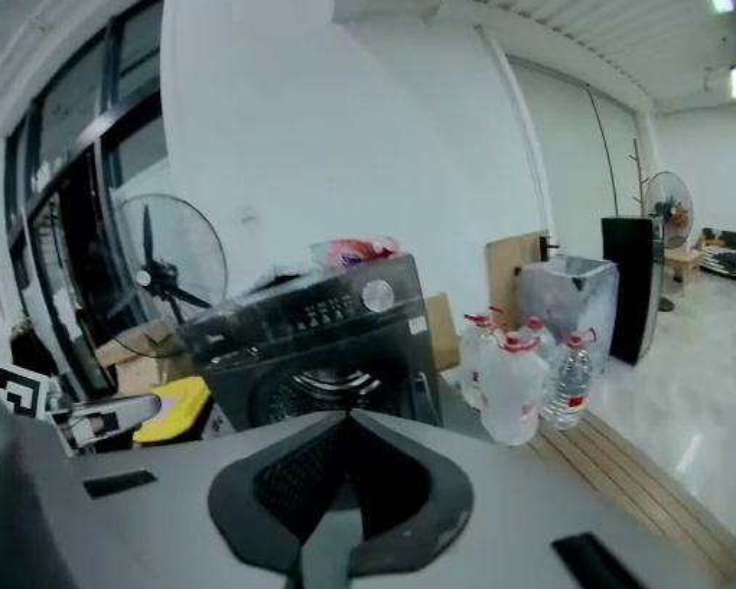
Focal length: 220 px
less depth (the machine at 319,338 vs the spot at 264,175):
the machine at 319,338
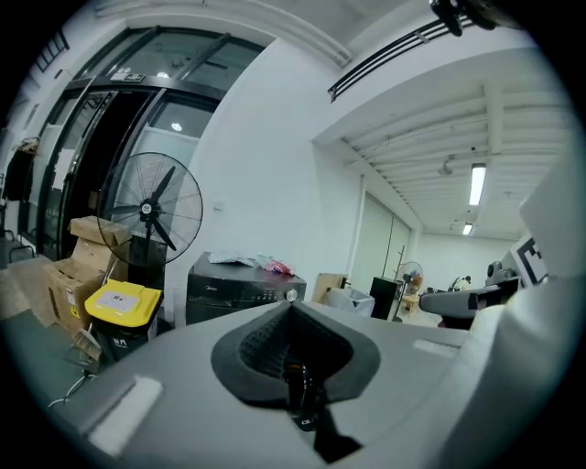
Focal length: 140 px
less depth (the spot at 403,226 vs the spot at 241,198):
the spot at 241,198
